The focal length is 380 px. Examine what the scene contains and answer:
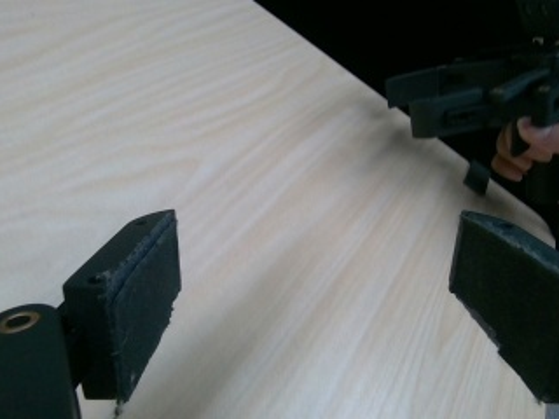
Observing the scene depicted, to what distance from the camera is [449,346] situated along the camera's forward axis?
8.10 inches

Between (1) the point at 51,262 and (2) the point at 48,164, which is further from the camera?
(2) the point at 48,164

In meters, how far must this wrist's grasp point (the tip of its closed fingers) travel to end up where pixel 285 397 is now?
0.084

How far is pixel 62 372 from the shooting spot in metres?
0.052

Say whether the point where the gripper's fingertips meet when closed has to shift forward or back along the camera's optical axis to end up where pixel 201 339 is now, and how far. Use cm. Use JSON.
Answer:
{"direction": "forward", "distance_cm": 4.6}

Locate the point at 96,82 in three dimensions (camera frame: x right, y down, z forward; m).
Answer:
(-0.110, -0.076, 0.228)

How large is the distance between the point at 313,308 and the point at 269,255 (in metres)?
0.035

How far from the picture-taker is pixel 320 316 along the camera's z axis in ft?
0.615

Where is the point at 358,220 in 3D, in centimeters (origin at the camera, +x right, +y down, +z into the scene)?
(5.0, 0.7, 24.0)

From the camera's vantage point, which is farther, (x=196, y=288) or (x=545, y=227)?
(x=545, y=227)

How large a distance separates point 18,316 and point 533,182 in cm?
31.4

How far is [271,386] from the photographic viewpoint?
0.158 metres

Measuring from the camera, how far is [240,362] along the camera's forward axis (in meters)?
0.159

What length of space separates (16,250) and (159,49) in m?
0.179

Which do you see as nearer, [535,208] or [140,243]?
[140,243]

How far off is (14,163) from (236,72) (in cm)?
16.8

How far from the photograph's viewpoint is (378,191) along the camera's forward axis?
26.7cm

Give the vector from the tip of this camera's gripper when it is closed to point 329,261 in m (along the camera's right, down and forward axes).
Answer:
(0.017, 0.021, 0.098)

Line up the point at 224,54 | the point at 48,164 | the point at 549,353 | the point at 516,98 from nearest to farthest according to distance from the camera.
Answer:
the point at 549,353
the point at 48,164
the point at 516,98
the point at 224,54

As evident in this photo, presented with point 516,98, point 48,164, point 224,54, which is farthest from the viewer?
point 224,54

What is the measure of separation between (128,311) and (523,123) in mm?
237

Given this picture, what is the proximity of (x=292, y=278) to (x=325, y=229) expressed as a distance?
43 mm

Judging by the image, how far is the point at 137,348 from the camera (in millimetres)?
75

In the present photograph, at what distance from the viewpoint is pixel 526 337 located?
0.074m

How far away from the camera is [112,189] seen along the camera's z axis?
18.8cm

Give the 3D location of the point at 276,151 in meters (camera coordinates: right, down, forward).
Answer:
(-0.002, -0.039, 0.252)

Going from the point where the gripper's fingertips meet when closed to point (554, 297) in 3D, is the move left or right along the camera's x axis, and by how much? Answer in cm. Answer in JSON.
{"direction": "right", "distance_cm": 3.9}
